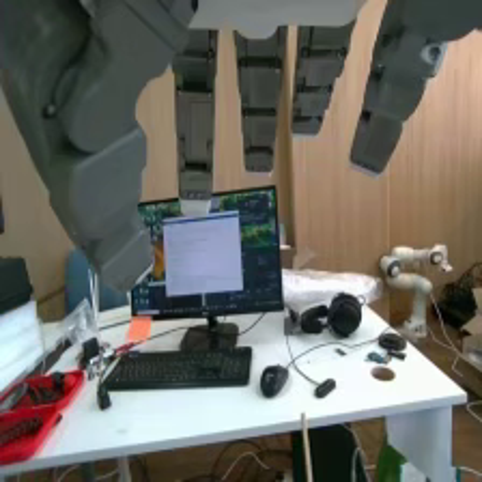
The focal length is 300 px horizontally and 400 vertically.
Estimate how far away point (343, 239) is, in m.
2.64
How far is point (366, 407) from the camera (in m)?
0.70
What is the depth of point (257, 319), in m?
1.18
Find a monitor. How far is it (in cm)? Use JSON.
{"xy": [211, 259], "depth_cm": 103.6}
